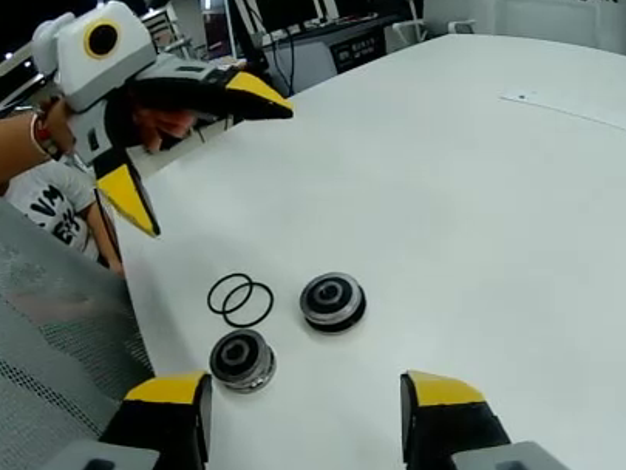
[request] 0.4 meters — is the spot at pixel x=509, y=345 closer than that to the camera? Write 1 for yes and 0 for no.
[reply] 1
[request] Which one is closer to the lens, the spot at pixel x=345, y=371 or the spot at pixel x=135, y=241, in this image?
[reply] The spot at pixel x=345, y=371
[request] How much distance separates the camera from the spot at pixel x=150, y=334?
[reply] 0.255 meters
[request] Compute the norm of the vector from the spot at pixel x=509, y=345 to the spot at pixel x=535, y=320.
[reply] 0.026 meters
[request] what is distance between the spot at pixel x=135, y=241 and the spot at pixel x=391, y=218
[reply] 0.325 meters
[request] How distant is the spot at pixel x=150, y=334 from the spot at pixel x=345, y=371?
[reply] 0.176 meters
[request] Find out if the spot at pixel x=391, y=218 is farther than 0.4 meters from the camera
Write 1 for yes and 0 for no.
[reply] 0
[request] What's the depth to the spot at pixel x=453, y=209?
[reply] 0.268 meters
